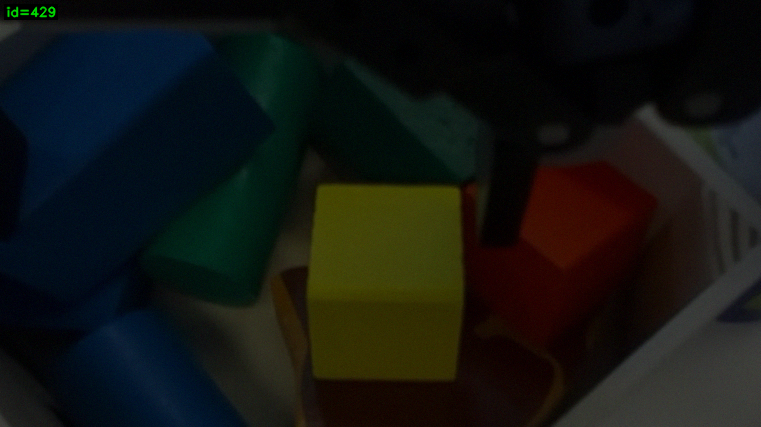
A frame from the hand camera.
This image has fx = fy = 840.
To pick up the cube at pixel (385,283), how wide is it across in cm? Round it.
Around 3 centimeters across.

